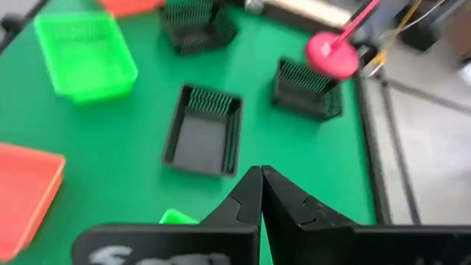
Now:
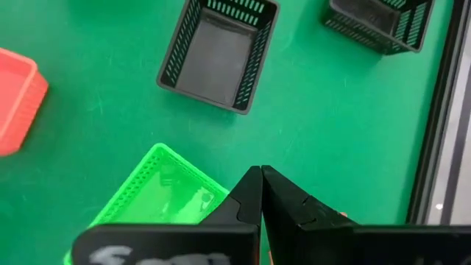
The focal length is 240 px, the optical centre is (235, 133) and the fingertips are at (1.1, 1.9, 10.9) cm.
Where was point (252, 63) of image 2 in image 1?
[229, 139]
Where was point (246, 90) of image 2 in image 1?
[230, 158]
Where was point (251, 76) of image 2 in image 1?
[232, 147]
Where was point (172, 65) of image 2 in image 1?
[170, 148]
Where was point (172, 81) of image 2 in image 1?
[170, 160]
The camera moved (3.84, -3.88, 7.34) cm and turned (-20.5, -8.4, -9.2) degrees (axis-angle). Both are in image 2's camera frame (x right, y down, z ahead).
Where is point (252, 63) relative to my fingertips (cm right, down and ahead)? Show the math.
In image 1: (229, 139)
Lens distortion: small
With the camera's turn undone = (229, 139) rotated by (20.5, 8.4, 9.2) degrees = (272, 52)
Disparity in x = 272 − 252 = 20 px
Pixels from centre = 272 − 235 = 37 px
Depth = (focal length × move right − pixels from centre × move ahead) / disparity = (240 × 3.84 − 37 × 7.34) / 20 = (921.6 − 271.58) / 20 = 650.02 / 20 = 32.5 cm
Right of the camera = (x − centre x) × depth / focal length = (252 − 235) × 32.5 / 240 = 2.3 cm
Down from the camera = (y − centre y) × depth / focal length = (63 − 133) × 32.5 / 240 = -9.5 cm
Offset = (right, down, depth) − fingertips = (2.3, -9.5, 32.5) − (1.1, 1.9, 10.9) = (1.2, -11.4, 21.6) cm
Would closing now pinch that exact spot? no
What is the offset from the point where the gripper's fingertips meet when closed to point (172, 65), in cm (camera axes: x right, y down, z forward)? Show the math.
In image 1: (170, 148)
Lens distortion: small
With the camera's turn undone = (170, 148) rotated by (20.5, 8.4, 9.2) degrees = (210, 53)
Disparity in x = 210 − 172 = 38 px
Pixels from centre = 210 − 235 = -25 px
Depth = (focal length × move right − pixels from centre × move ahead) / disparity = (240 × 3.84 − (-25) × 7.34) / 38 = (921.6 − (-183.5)) / 38 = 1105.1 / 38 = 29.1 cm
Right of the camera = (x − centre x) × depth / focal length = (172 − 235) × 29.1 / 240 = -7.6 cm
Down from the camera = (y − centre y) × depth / focal length = (65 − 133) × 29.1 / 240 = -8.2 cm
Offset = (right, down, depth) − fingertips = (-7.6, -8.2, 29.1) − (1.1, 1.9, 10.9) = (-8.7, -10.1, 18.2) cm
Would closing now pinch that exact spot? no
